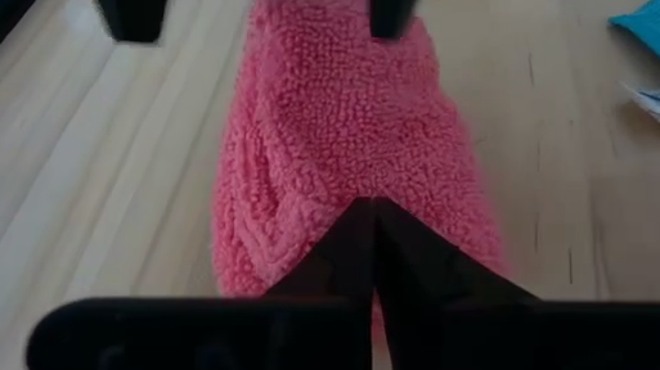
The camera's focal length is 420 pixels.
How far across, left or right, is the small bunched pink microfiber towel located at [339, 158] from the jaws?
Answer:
left: 11 mm
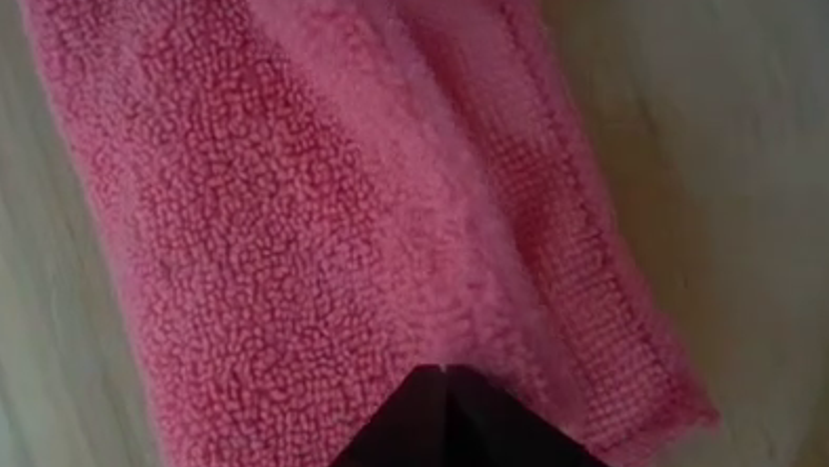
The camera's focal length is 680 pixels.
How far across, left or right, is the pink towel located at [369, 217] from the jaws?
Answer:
left: 14 mm
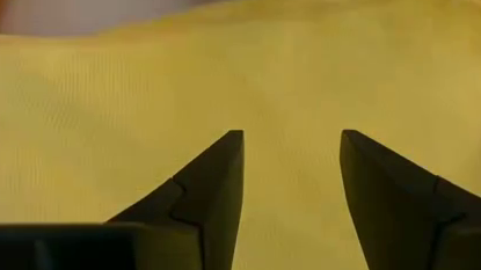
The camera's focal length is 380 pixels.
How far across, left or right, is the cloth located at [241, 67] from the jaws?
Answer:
left: 22 mm
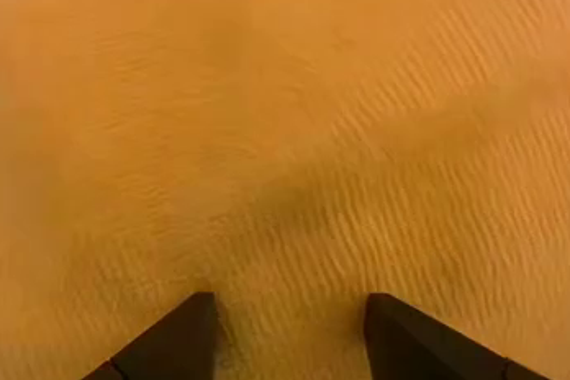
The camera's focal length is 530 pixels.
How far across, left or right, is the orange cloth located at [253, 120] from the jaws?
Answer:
left: 10 mm
